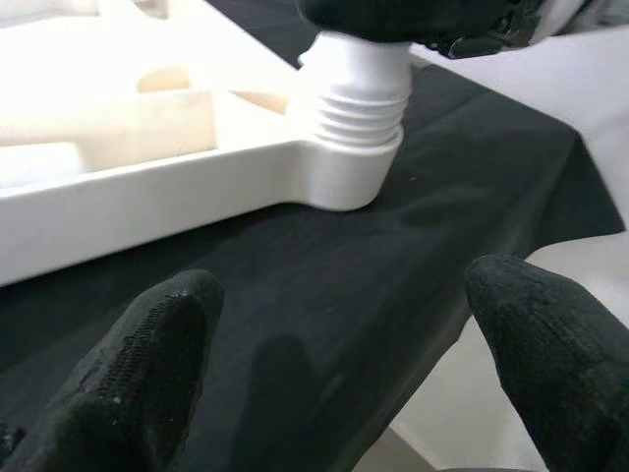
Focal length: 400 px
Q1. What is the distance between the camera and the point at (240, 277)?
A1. I'd say 6.6 in.

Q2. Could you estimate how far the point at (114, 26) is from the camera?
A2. The point at (114, 26) sits about 11.4 in away.

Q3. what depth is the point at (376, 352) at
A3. It's 6.3 in away.

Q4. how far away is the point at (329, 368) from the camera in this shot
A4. It's about 5.9 in away.

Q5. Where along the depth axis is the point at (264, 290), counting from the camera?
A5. Estimated at 6.6 in.

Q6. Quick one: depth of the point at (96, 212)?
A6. It's 5.8 in away.

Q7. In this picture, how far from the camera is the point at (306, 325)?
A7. It's roughly 6.2 in from the lens.

